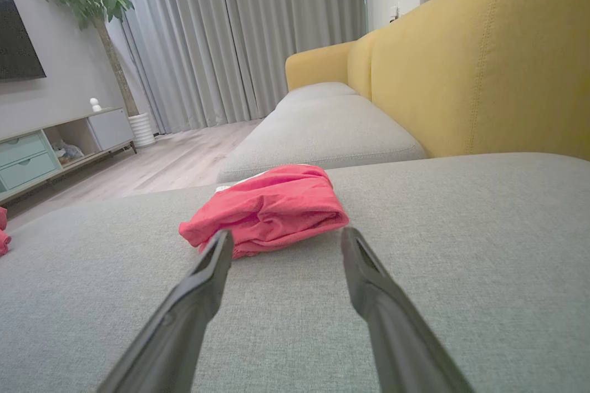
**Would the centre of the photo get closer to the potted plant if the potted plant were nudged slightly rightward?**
yes

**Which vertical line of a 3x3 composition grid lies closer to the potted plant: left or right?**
left

